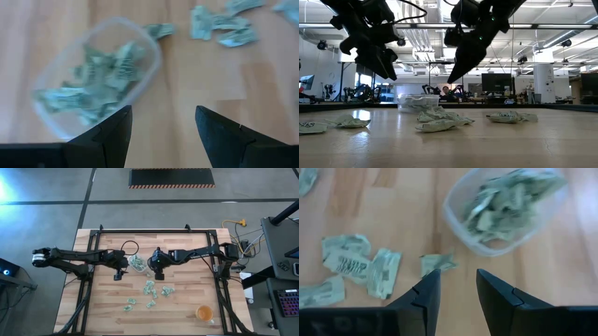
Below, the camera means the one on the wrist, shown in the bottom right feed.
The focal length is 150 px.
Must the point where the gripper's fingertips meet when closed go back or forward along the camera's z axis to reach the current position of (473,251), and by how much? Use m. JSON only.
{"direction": "forward", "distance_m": 0.087}

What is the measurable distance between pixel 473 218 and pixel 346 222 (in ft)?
0.53

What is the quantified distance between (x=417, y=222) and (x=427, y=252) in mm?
43

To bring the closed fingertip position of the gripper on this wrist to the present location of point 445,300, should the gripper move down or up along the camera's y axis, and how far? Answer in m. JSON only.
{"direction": "down", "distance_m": 0.038}

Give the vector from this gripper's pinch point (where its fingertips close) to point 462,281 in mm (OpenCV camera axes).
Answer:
(8, 17, 76)

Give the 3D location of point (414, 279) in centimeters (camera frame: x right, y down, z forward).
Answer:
(-3.9, 3.3, 18.2)

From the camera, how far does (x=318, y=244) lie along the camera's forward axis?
0.18m

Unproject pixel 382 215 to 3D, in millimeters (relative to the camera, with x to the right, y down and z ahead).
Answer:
(-85, -47, 199)

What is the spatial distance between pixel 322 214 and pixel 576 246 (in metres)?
0.34

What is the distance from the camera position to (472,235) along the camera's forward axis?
0.18 m

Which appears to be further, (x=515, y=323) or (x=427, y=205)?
(x=427, y=205)

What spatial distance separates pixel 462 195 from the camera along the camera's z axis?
217 mm

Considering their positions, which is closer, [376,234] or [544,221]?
[376,234]

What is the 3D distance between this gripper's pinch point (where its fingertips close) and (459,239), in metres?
0.10

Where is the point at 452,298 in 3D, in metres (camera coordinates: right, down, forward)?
(0.006, 0.054, 0.179)

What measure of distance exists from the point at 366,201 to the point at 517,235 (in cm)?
20.7

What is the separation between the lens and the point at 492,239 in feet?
0.65

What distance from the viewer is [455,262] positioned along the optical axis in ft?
0.57

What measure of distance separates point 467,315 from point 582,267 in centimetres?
16.9

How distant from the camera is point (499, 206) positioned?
16.8 centimetres

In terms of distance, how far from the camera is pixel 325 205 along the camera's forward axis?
0.645ft

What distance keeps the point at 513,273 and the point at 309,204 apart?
27.8 cm

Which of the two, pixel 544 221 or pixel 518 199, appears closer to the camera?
pixel 518 199

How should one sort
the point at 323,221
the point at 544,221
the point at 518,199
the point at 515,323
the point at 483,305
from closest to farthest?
the point at 515,323
the point at 483,305
the point at 518,199
the point at 323,221
the point at 544,221

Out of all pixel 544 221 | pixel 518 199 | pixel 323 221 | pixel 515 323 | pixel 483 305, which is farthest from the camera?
pixel 544 221

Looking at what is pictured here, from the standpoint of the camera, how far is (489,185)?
0.610 ft

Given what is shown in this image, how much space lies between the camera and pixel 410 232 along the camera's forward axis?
19.7 centimetres
